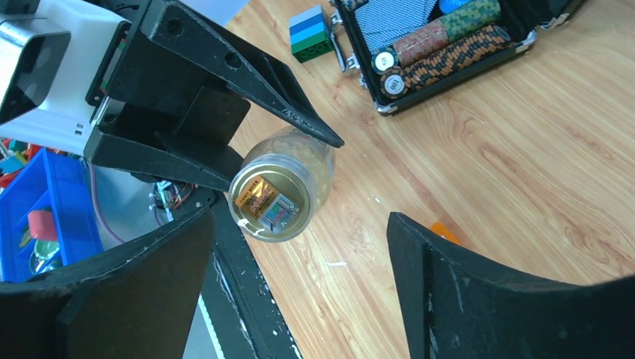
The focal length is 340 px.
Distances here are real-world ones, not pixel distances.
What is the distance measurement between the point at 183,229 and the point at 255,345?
441mm

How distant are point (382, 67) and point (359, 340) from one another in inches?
15.00

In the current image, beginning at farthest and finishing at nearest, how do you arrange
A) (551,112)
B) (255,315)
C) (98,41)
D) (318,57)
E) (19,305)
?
(318,57)
(255,315)
(551,112)
(98,41)
(19,305)

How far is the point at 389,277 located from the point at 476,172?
174 millimetres

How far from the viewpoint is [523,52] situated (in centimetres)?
41.5

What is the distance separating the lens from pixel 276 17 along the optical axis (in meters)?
0.650

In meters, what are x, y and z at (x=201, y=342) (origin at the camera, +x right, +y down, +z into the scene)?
(-0.187, 0.262, 0.534)

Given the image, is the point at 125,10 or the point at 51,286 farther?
the point at 125,10

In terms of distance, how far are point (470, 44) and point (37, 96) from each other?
1.454ft

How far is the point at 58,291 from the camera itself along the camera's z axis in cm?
6.1

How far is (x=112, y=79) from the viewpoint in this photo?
6.53 inches

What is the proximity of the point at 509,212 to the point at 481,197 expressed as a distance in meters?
0.035

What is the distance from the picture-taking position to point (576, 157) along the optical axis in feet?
1.243

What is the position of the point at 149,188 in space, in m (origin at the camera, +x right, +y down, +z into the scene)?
(-0.347, 0.018, 0.684)

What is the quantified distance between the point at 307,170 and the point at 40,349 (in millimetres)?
117

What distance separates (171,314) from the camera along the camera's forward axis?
0.353ft

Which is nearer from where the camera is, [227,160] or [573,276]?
[227,160]

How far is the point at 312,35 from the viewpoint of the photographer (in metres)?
0.555

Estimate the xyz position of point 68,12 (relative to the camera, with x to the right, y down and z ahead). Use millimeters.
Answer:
(-114, -76, 149)

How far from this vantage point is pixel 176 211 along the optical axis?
63.3 cm

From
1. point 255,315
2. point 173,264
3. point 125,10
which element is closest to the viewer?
point 173,264

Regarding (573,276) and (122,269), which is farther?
(573,276)

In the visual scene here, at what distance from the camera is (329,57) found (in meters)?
0.567
